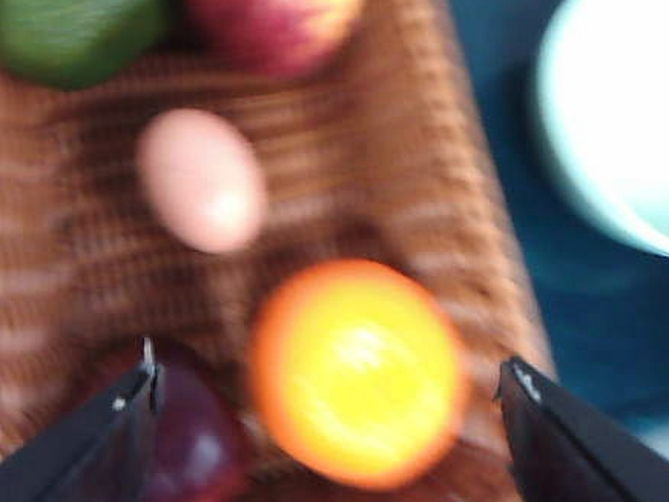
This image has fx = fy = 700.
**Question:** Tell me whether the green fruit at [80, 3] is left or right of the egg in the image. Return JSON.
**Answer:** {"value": "left"}

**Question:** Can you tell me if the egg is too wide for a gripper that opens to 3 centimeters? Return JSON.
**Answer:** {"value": true}

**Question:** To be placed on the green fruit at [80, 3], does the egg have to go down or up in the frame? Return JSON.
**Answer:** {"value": "up"}

